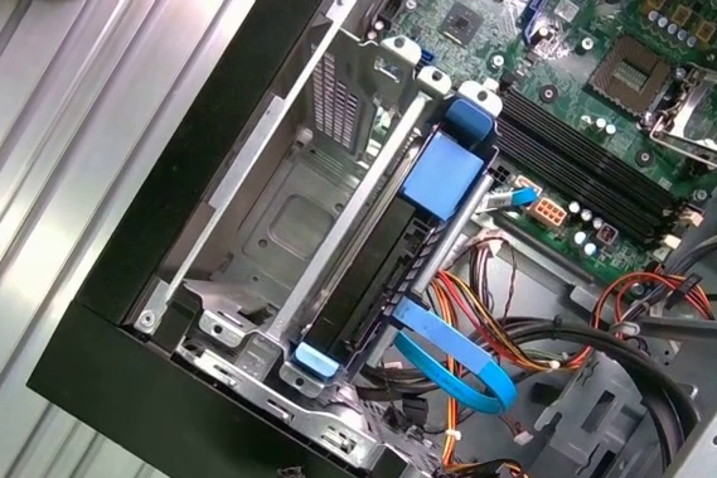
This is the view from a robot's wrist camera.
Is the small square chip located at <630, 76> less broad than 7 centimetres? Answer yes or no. Yes
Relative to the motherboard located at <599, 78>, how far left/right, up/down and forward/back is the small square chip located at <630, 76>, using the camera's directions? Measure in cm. 2.1 right, 0.2 up, 0.1 forward
